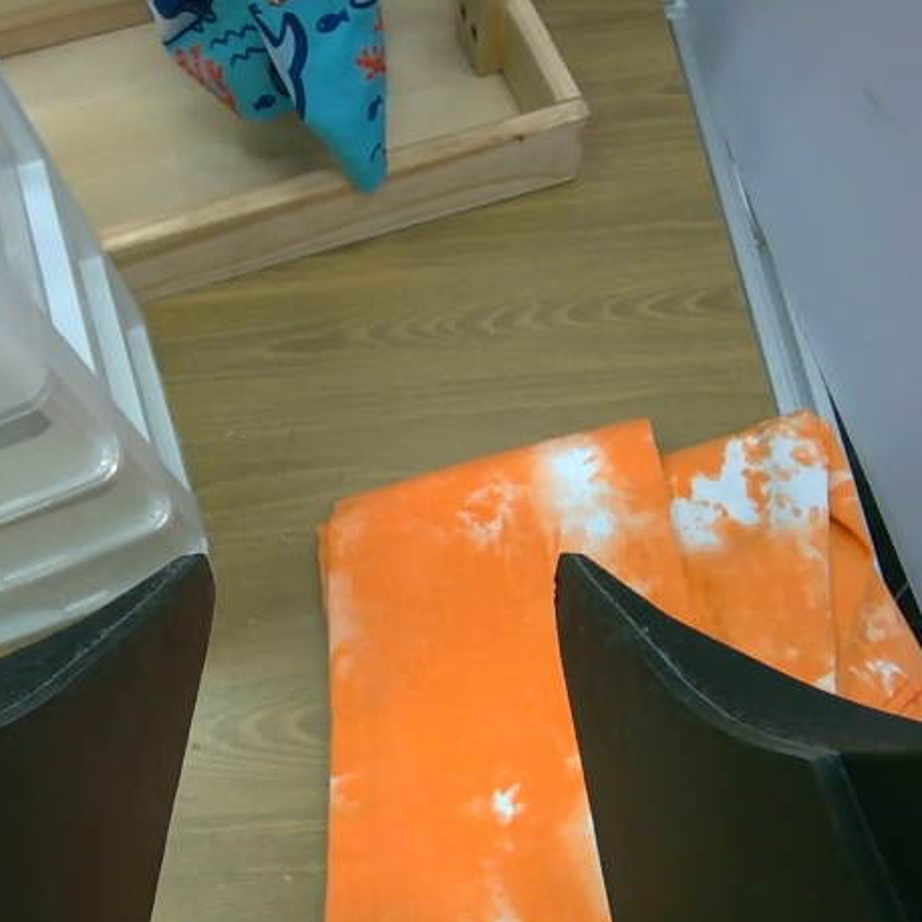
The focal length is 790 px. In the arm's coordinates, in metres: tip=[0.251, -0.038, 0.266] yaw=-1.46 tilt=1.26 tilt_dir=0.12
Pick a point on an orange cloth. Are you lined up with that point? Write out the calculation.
Orange cloth: pixel (462, 836)
Where the gripper would land, going straight down: (408, 703)
Gap right in the picture ≈ 0.023 m
Gap up in the picture ≈ -0.056 m
Picture right, in the arm's axes = (cos(yaw), sin(yaw)) = (cos(-1.46), sin(-1.46)) = (0.111, -0.994)
Picture up, in the arm's axes = (-sin(yaw), cos(yaw)) = (0.994, 0.111)
Move = gap right * picture right + gap up * picture up = 0.023 * (0.111, -0.994) + (-0.056) * (0.994, 0.111) = (-0.053, -0.029) m
New position = tip + move = (0.251, -0.038) + (-0.053, -0.029) = (0.198, -0.067) m
Distance to move = sqrt((-0.053)^2 + (-0.029)^2) = 0.060 m
Lined up (within 0.02 m)? 0.060 >= 0.02, so no
